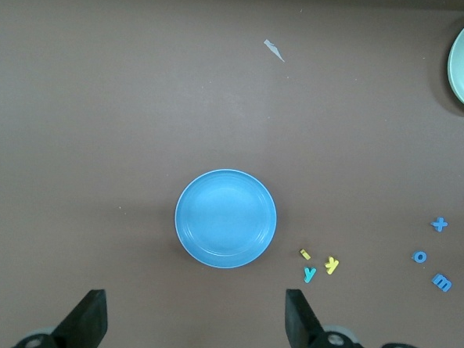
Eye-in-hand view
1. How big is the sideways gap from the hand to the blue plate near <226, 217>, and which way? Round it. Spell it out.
three centimetres to the right
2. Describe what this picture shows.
A plain grey-brown surface holds a round blue plate, a few small colourful letters and symbols, part of a pale green round object at the right edge, and dark gripper parts at the bottom.
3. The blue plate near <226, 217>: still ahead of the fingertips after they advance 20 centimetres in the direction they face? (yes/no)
yes
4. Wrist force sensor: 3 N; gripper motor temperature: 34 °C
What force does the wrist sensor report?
The wrist sensor reports a force of 3 N.
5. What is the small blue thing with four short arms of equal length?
It is a small plus sign.
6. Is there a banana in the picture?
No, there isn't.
